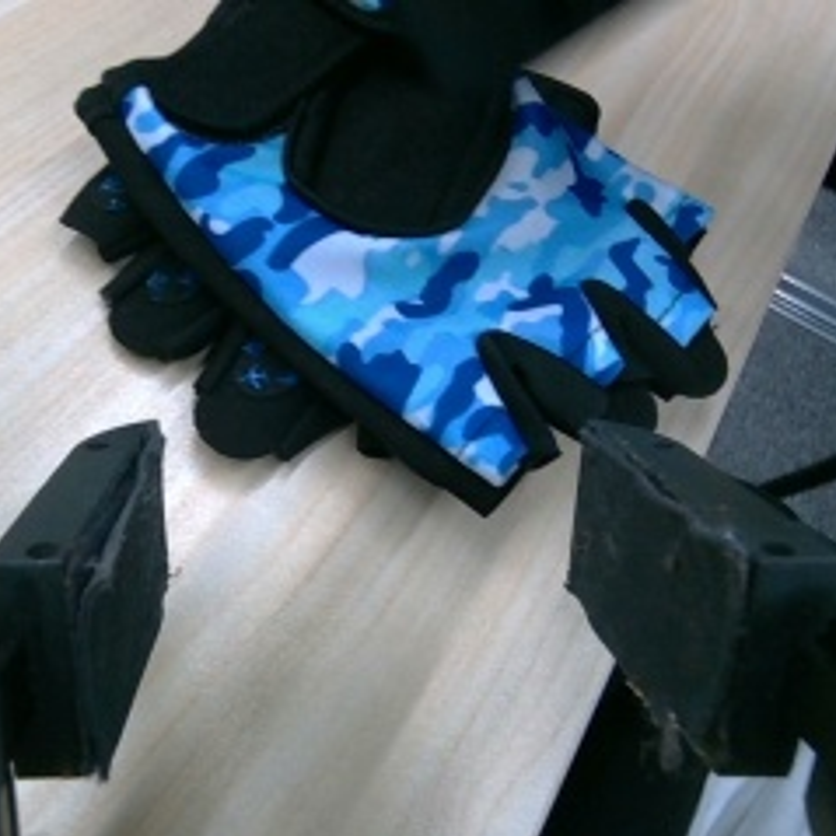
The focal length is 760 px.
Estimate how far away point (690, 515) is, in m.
0.073
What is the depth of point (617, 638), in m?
0.086
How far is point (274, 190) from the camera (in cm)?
14.0
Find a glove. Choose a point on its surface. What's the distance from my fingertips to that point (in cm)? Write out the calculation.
Where the fingertips would meet: at (376, 470), depth ≈ 11.4 cm
Glove: at (477, 330), depth ≈ 13.6 cm
Ahead = object depth − fingertip depth = 13.6 − 11.4 = 2.2 cm
Right of the fingertips ≈ 2.0 cm
Down from the fingertips ≈ -2.3 cm
Distance = √(ahead² + right² + down²) = √(2.2² + 2.0² + (-2.3)²) = 3.8 cm
